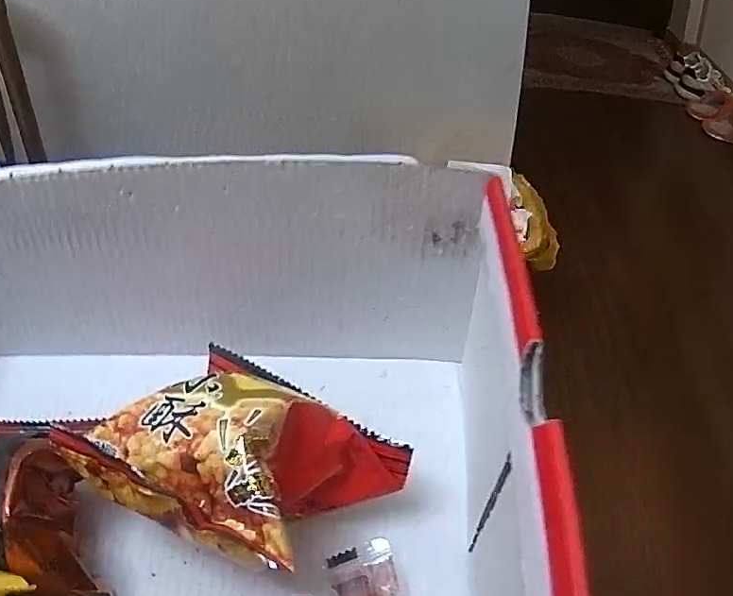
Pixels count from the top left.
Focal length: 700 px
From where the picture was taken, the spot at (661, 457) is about 1.227 m away.
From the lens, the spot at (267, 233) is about 0.286 m away.
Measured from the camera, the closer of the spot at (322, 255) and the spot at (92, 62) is the spot at (322, 255).
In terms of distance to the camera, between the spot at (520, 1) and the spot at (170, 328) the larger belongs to the spot at (520, 1).
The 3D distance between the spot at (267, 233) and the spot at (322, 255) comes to 0.024 m.
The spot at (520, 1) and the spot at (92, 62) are 0.703 m apart.
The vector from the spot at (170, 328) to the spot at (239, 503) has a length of 0.137 m.
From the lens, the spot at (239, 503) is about 0.203 m away.
